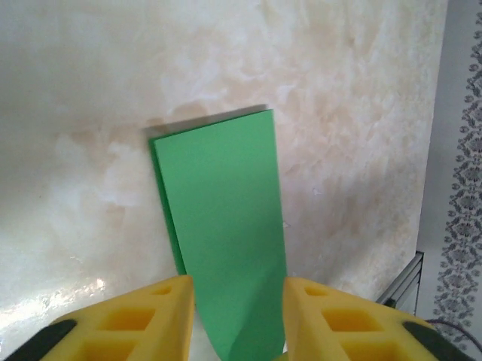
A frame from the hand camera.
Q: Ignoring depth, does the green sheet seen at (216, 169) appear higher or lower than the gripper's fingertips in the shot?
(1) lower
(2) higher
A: 2
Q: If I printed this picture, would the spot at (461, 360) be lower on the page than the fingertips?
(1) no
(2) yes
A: 2
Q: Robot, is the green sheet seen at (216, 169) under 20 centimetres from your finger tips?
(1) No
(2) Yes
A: 2
